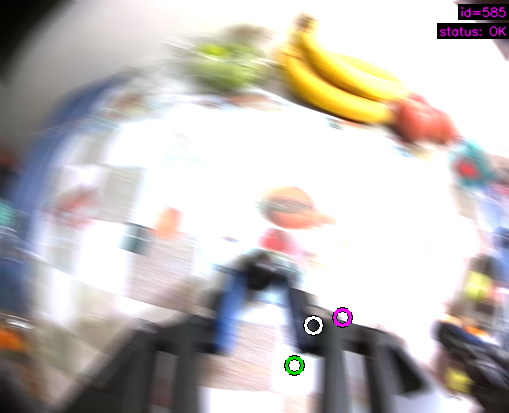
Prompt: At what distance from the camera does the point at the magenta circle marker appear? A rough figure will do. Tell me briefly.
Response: Around 134 mm.

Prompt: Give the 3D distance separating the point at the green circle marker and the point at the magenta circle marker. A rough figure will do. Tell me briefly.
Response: Just about 53 mm.

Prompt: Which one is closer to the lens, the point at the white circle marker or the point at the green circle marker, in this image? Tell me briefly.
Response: The point at the white circle marker is closest.

